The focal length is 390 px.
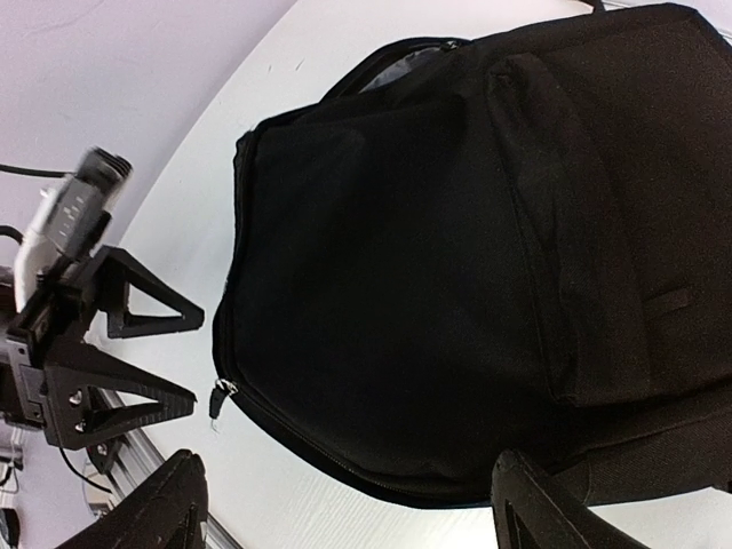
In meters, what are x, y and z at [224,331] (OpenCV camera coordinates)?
(-0.078, 0.033, 0.221)

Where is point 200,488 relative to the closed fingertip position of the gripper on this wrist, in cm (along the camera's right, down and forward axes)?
(-4.1, 0.2, -1.1)

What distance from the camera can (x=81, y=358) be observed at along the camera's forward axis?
157mm

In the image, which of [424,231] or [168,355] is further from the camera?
[168,355]

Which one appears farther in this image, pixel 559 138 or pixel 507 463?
pixel 559 138

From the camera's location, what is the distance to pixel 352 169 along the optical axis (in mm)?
233

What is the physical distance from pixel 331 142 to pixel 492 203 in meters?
0.106

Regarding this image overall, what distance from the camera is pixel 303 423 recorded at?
19.4 centimetres

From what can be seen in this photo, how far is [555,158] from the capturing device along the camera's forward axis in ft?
0.666

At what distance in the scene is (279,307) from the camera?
0.724ft

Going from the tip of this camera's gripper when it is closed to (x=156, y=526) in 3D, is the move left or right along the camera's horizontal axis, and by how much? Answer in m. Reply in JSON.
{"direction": "left", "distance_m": 0.041}

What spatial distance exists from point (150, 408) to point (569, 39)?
0.368 meters

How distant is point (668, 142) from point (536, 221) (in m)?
0.106

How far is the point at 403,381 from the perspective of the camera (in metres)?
0.201

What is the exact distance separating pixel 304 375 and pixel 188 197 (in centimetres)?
40.1

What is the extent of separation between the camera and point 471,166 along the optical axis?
0.243 m

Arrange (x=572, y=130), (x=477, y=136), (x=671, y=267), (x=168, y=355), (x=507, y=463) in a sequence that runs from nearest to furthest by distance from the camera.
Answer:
1. (x=507, y=463)
2. (x=671, y=267)
3. (x=572, y=130)
4. (x=477, y=136)
5. (x=168, y=355)

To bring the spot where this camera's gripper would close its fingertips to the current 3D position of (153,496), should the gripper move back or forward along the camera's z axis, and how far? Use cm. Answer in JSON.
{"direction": "back", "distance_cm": 3.0}

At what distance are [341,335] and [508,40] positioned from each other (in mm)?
245

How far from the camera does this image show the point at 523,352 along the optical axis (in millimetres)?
194

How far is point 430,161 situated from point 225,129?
1.309ft

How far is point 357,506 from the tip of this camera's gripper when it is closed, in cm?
22.0

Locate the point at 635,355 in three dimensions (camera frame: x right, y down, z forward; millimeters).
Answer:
(135, 39, 157)

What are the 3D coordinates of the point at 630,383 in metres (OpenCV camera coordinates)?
(0.132, 0.052, 0.155)

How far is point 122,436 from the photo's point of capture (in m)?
0.382

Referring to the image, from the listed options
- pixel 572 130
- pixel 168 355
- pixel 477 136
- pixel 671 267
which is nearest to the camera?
pixel 671 267
